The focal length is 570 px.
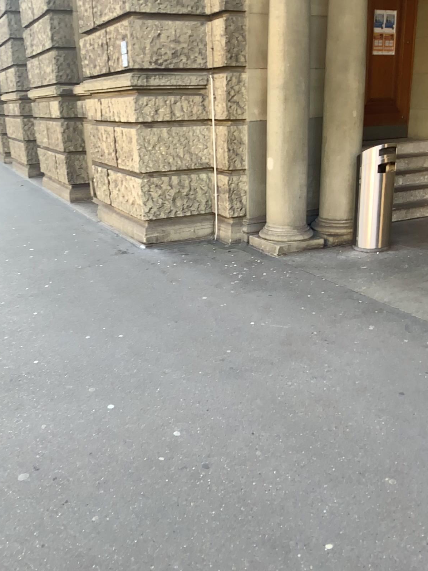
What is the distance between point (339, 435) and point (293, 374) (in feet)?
2.18

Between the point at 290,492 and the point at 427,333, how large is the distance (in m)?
1.88

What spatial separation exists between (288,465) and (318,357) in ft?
3.64

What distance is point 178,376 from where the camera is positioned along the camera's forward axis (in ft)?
10.8

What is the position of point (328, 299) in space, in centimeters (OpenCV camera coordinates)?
(90, 11, 442)

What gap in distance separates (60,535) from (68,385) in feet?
4.03

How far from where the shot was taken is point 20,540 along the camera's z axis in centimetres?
206

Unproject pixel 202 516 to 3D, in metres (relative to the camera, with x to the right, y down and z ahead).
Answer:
(-0.04, 0.89, 2.18)

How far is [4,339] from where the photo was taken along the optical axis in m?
3.87

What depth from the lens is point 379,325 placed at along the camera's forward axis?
3.89m

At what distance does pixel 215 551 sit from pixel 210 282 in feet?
10.1

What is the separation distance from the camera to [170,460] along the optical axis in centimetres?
253

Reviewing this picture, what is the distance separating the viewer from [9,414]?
294 centimetres

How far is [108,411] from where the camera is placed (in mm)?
2939

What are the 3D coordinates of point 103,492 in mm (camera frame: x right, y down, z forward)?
(-454, 849, 2322)

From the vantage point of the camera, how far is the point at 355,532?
81.8 inches

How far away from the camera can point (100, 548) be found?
2.02 meters
